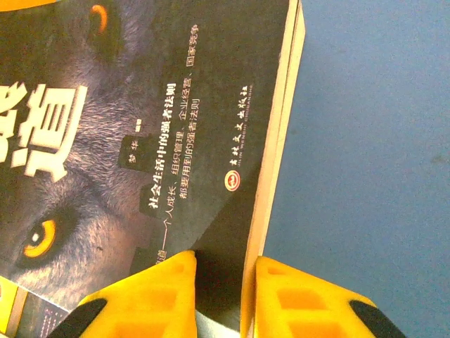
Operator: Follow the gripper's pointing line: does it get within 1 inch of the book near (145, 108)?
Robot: no
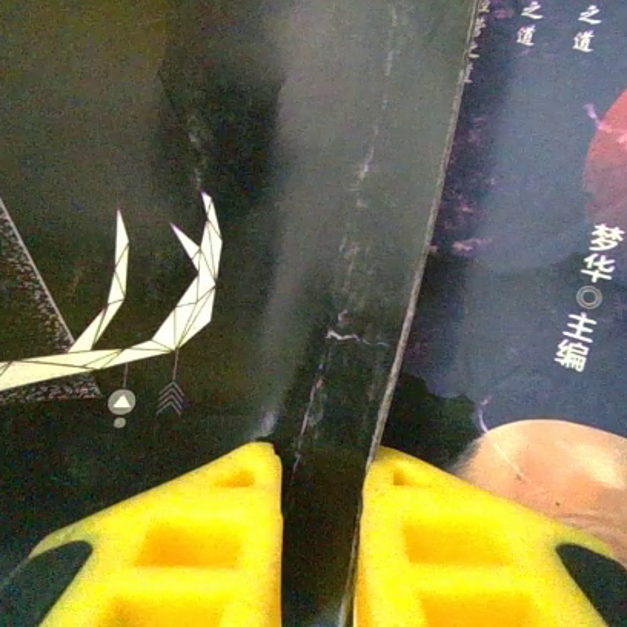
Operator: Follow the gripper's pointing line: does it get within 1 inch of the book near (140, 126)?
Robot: no
